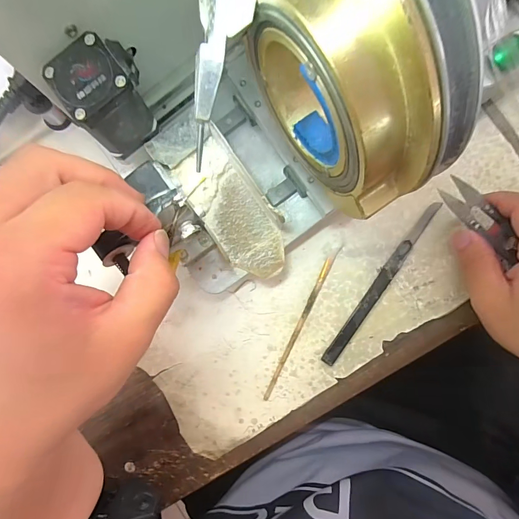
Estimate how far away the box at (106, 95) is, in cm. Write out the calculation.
Edges: (68, 44), (150, 139)
Real size across the line of sight ≈ 8.4 cm
Size in pixels = √((150 - 68)² + (139 - 44)²) = 125 px
Focal length ≈ 340 px
Distance = focal length · real size / size in pixels = 340 · 8.4 / 125 = 22.8 cm
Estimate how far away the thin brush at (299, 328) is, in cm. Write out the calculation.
Edges: (337, 247), (263, 399)
Real size across the line of sight ≈ 15.2 cm
Size in pixels = √((337 - 263)² + (399 - 247)²) = 169 px
Distance = focal length · real size / size in pixels = 340 · 15.2 / 169 = 30.6 cm
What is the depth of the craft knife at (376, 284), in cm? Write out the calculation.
Edges: (435, 202), (326, 363)
Real size across the line of sight ≈ 17.0 cm
Size in pixels = √((435 - 326)² + (363 - 202)²) = 194 px
Distance = focal length · real size / size in pixels = 340 · 17.0 / 194 = 29.8 cm
